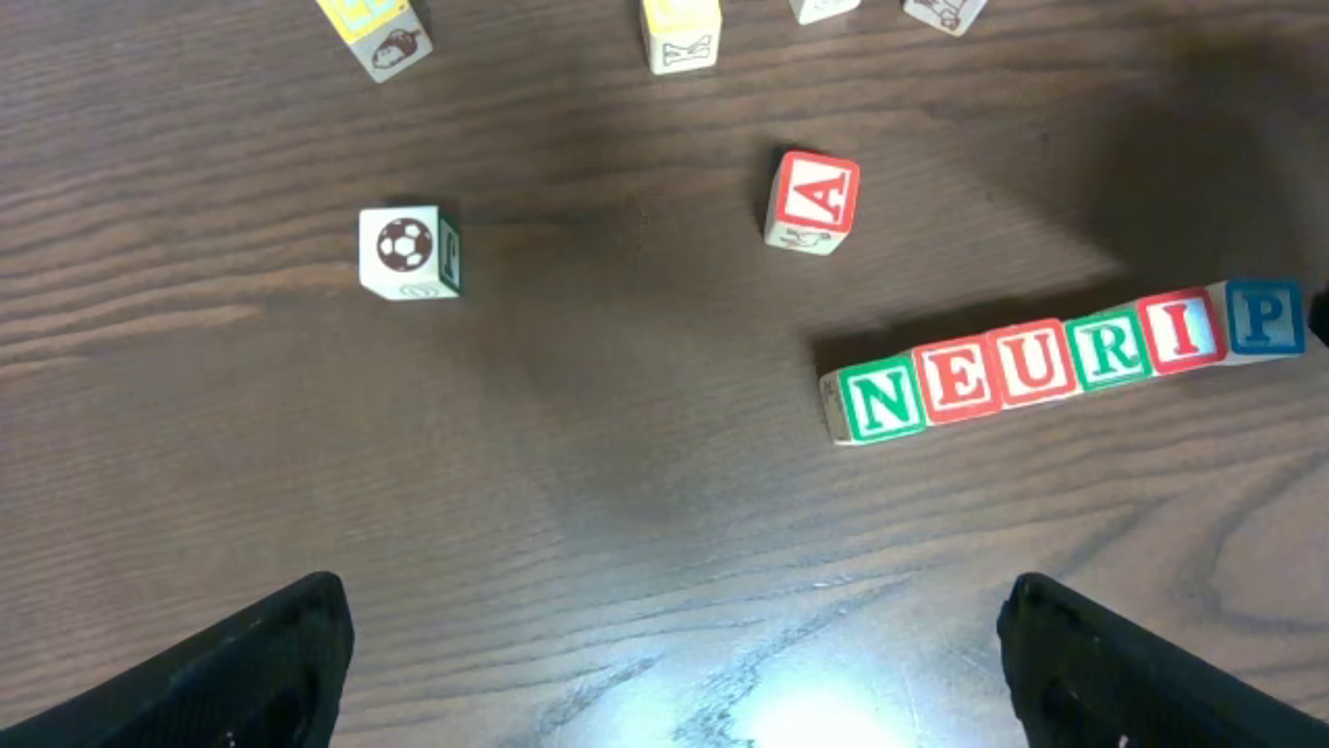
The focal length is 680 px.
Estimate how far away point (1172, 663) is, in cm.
6.8
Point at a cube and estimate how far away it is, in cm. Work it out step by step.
Location: (671, 55)
Endpoints: (644, 37), (719, 37)
Size in pixels = 719 - 644 = 75 px
Physical size ≈ 3.1 cm
Depth = focal length · physical size / size in pixels = 680 · 3.1 / 75 = 28.1 cm
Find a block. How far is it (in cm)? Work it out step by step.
Location: (815, 190)
Endpoints: (804, 250), (821, 156)
Size in pixels = √((821 - 804)² + (250 - 156)²) = 96 px
Physical size ≈ 3.7 cm
Depth = focal length · physical size / size in pixels = 680 · 3.7 / 96 = 26.2 cm
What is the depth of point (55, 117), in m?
0.29
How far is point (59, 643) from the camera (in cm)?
26.6
